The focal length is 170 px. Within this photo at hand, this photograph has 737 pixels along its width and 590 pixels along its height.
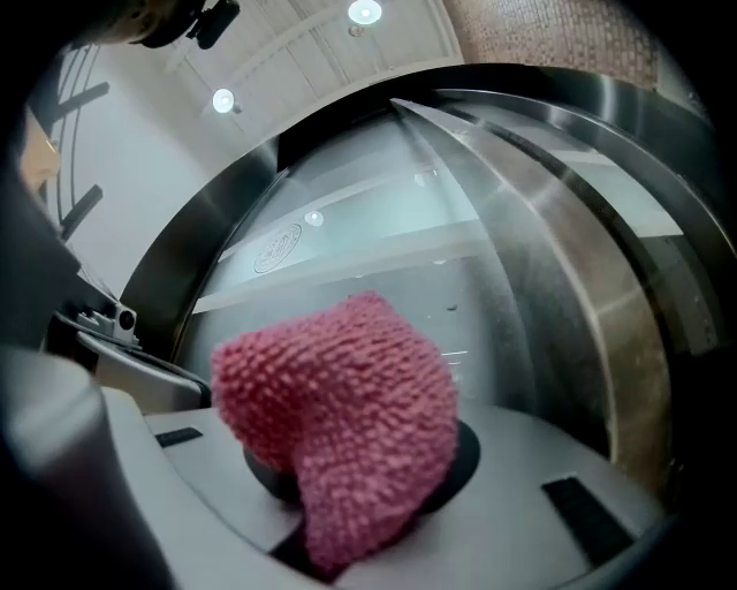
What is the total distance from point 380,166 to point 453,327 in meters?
0.373

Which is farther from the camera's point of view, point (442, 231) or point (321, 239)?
point (321, 239)

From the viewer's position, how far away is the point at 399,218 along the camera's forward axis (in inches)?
8.40

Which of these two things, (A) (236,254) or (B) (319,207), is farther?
(A) (236,254)

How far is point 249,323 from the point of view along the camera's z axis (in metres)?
0.237

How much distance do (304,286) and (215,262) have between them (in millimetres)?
526

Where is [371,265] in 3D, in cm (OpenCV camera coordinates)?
(0.4, -3.2, 19.1)

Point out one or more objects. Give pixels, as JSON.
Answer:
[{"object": "pink cloth", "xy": [344, 426]}]

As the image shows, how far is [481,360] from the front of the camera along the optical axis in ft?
0.343

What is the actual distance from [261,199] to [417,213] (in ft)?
2.496

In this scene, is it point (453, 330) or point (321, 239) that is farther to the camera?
point (321, 239)

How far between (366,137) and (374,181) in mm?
495

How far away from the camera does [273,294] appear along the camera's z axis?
24.3 centimetres

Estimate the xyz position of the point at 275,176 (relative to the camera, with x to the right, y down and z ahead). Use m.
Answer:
(-0.543, -0.692, 0.836)

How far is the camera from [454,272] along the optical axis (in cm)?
14.6

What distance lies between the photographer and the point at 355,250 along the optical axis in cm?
21.5

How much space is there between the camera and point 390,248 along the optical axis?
192 millimetres

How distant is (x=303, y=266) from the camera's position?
0.803 feet
